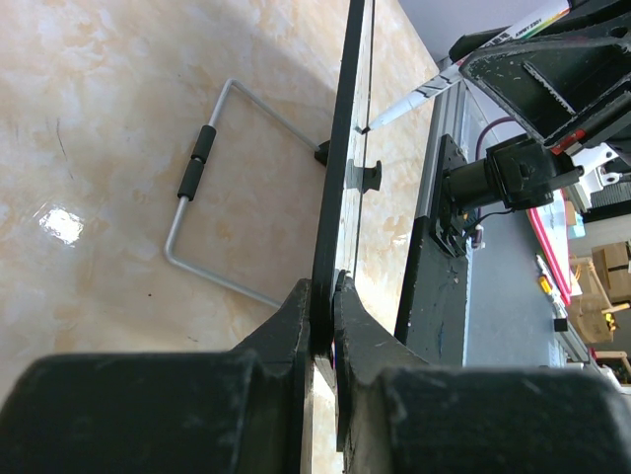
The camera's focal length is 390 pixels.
point (x=317, y=435) distance to camera ... 279 mm
depth reading for point (x=364, y=57) ... 159 mm
depth separation point (x=178, y=128) to point (x=567, y=179) ... 192 mm
range to point (x=57, y=204) ... 189 mm
